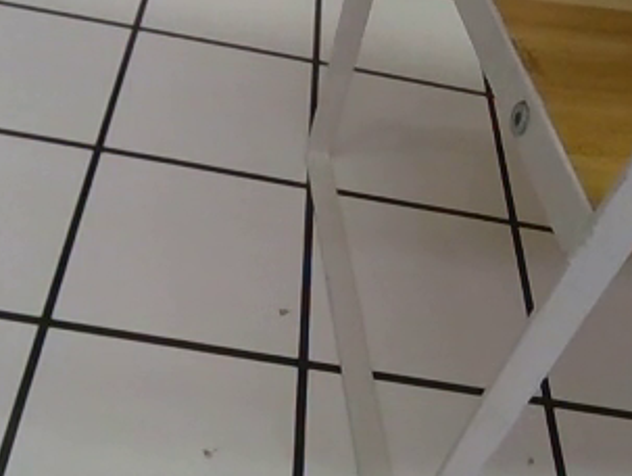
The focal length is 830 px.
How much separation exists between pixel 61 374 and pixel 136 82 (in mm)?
175

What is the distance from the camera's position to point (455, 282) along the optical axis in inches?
14.45

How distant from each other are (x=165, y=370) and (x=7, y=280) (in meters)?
0.073

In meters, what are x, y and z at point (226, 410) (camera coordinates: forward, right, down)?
(0.298, -0.033, 0.063)

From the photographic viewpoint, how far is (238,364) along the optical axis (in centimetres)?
31.3

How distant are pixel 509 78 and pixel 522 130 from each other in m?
0.015

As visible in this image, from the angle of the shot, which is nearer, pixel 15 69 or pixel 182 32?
pixel 15 69

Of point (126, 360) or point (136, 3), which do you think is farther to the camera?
point (136, 3)

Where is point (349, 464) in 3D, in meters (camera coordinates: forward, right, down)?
(0.294, 0.012, 0.081)

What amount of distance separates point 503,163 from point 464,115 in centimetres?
3.8

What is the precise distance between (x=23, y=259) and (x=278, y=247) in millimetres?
106

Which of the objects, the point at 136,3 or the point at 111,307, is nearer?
the point at 111,307

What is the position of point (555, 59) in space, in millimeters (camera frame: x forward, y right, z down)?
(198, 56, -42)

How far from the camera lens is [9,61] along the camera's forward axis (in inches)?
15.80

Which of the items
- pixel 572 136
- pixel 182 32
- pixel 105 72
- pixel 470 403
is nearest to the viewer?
pixel 572 136

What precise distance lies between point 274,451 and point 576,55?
0.551 feet

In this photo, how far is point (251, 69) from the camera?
440 mm

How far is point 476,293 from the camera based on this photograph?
36.6 cm

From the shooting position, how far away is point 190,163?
382mm

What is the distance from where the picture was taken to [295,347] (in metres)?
0.324

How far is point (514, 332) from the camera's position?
0.355m

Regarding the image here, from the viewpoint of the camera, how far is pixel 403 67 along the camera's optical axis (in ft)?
1.547

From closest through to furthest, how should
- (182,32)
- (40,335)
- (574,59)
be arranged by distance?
(574,59) → (40,335) → (182,32)
